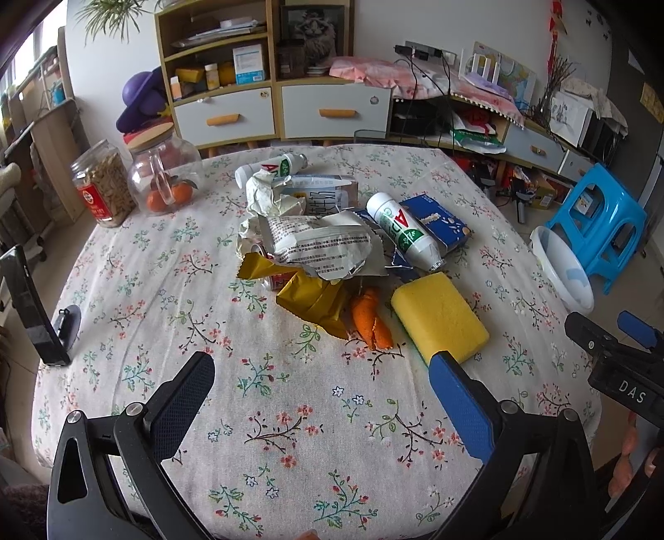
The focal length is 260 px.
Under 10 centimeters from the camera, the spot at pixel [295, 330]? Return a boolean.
False
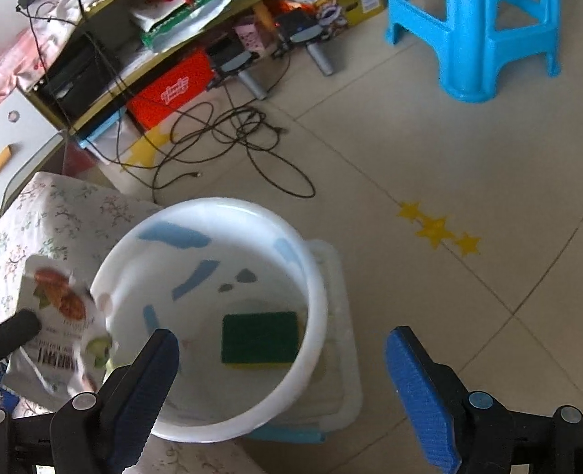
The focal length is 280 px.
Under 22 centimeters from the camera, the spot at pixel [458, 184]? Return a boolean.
False
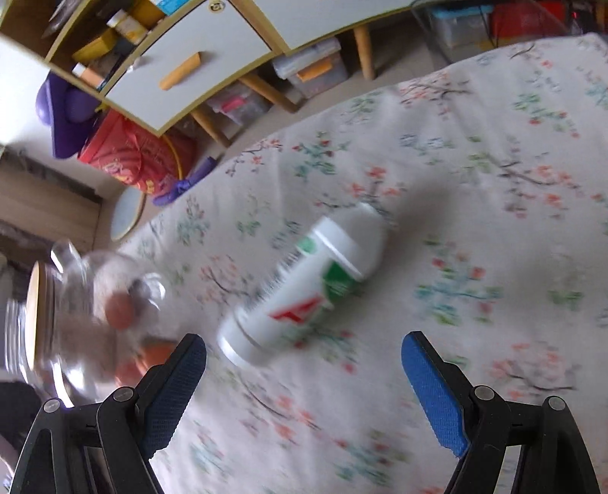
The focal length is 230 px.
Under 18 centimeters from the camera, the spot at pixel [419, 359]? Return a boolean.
True
